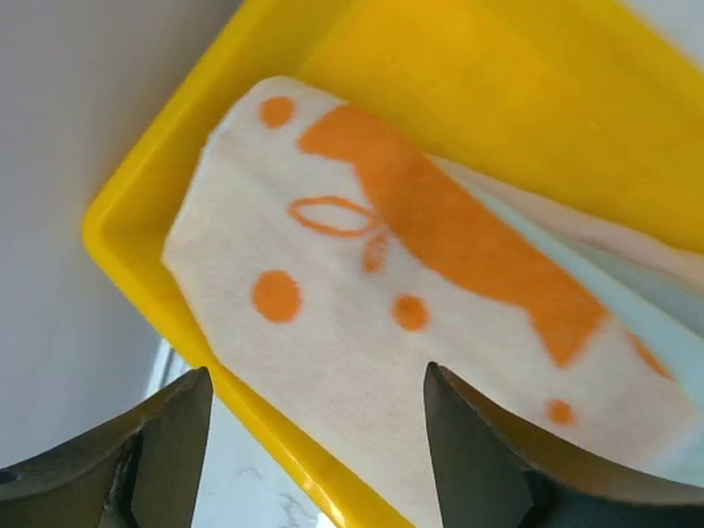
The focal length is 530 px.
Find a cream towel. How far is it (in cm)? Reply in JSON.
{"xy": [338, 262], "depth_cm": 24.3}
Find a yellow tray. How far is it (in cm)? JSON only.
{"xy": [556, 95], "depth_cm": 25.6}
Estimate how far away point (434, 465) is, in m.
0.138
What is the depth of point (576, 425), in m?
0.216
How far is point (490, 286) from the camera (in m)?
0.223
